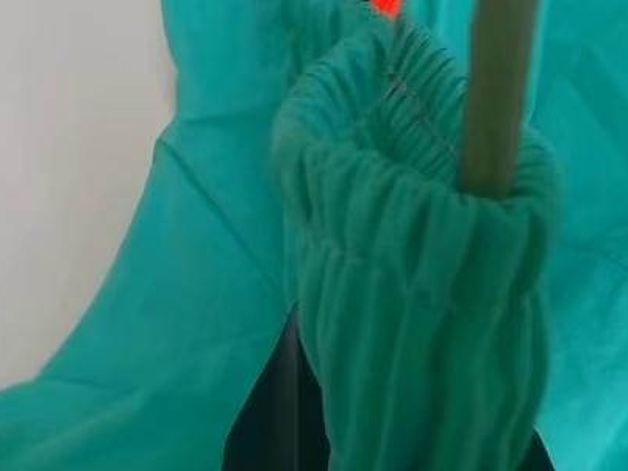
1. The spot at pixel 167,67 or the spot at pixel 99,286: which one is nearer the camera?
The spot at pixel 99,286
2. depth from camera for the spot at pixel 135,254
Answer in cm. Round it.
16 cm
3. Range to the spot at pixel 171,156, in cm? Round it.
17 cm
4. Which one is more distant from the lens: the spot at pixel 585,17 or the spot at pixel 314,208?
The spot at pixel 585,17
